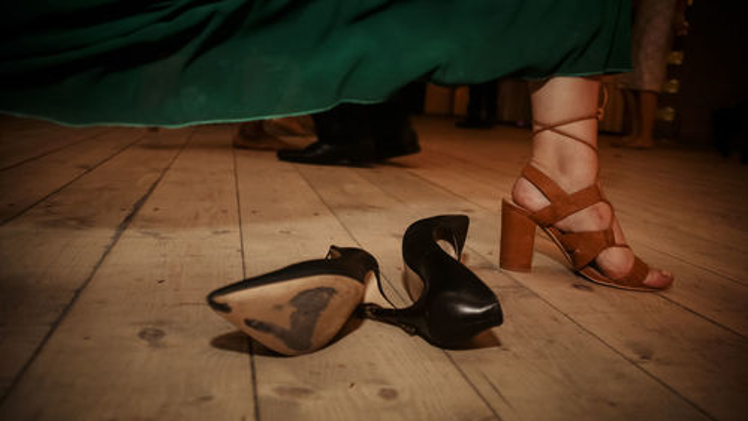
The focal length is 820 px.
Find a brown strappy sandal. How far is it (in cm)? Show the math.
Location: (564, 240)
Endpoints: (522, 170), (635, 289)
Span in pixels = √((635 − 522)² + (289 − 170)²) = 164 px
Actual span ≈ 21.2 cm
Distance = focal length × actual span ÷ span in pixels = 820 × 21.2 ÷ 164 = 106.0 cm
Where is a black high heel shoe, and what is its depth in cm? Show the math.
Location: (298, 300)
Endpoints: (229, 321), (377, 276)
Span in pixels = √((377 − 229)² + (321 − 276)²) = 155 px
Actual span ≈ 14.4 cm
Distance = focal length × actual span ÷ span in pixels = 820 × 14.4 ÷ 155 = 76.2 cm
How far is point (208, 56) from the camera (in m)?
0.876
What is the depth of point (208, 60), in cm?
87.6
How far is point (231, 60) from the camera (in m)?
0.880
